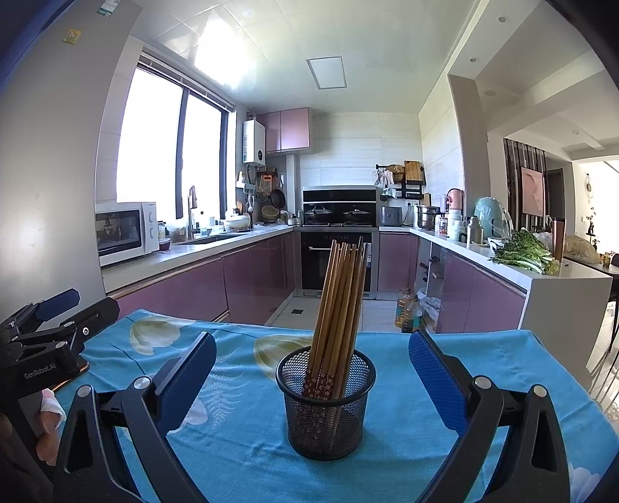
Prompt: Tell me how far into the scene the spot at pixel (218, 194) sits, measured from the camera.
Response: Somewhere near 90.6 inches.

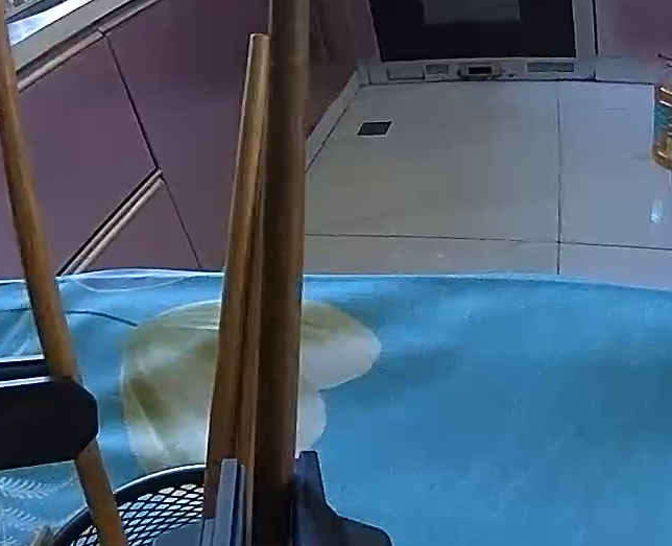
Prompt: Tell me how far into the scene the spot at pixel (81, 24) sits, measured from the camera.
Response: Somewhere near 39.4 inches.

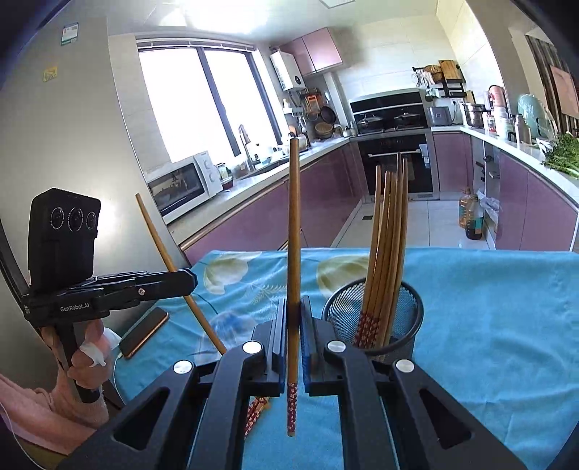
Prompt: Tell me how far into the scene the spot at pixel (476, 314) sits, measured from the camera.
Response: Somewhere near 7.9 inches.

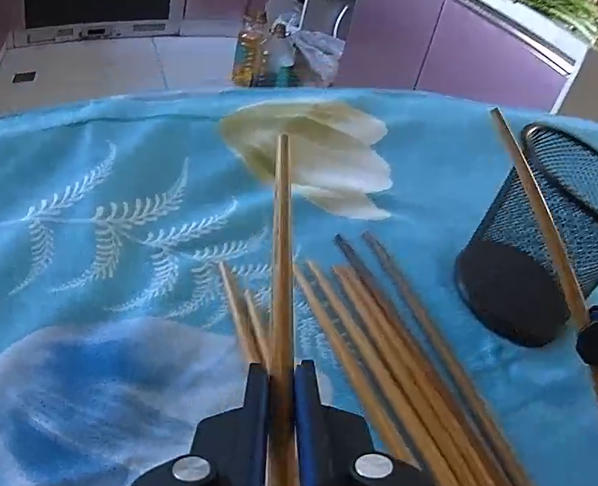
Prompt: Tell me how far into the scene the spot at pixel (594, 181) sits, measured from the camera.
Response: Somewhere near 9.5 inches.

